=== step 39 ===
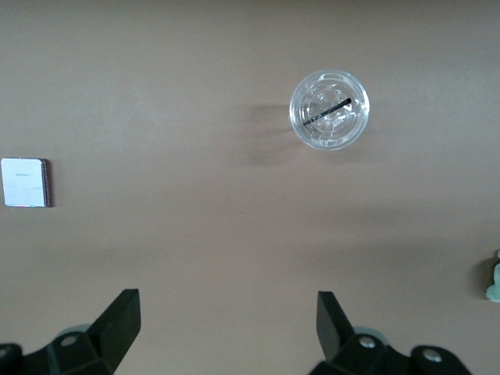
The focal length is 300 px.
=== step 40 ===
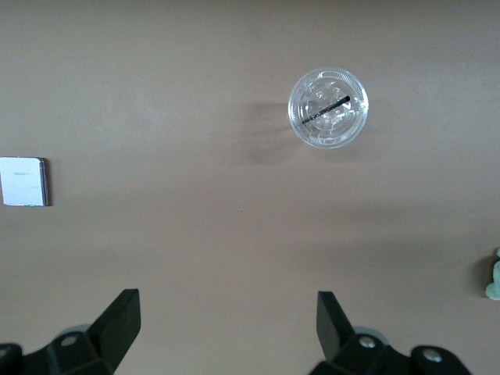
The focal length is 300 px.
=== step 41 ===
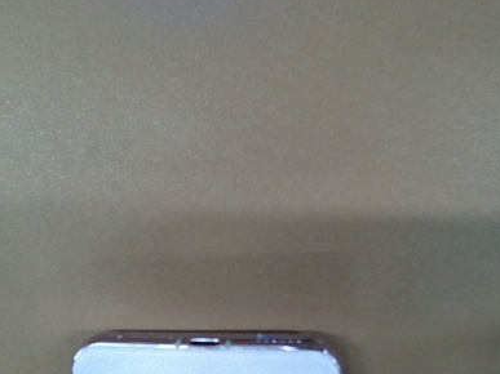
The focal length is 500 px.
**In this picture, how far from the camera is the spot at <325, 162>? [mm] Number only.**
150

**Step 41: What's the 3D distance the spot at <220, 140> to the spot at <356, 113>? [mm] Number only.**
41

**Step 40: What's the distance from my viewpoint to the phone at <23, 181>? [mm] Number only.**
527

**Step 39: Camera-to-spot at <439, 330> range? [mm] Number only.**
560

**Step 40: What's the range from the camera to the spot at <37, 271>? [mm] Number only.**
568

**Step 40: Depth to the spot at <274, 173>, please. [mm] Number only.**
527

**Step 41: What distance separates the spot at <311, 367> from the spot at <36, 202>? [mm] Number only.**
95

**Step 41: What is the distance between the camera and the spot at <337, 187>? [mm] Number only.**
150

